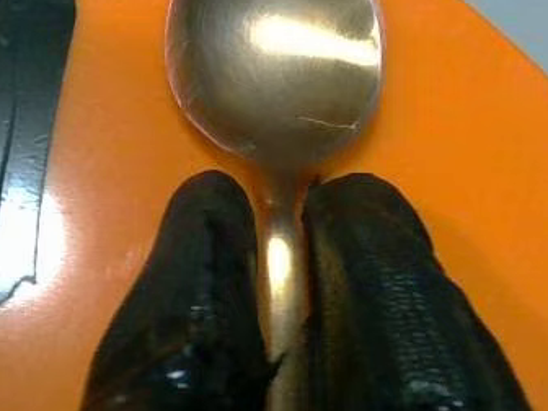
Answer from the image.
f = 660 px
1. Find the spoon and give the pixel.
(274, 46)
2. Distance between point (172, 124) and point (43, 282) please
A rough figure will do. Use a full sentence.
Measured point to point, point (172, 124) and point (43, 282) are 0.03 metres apart.
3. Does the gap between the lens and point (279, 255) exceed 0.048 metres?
yes
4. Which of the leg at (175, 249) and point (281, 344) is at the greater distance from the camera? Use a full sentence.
No leg in view, so I can't say.
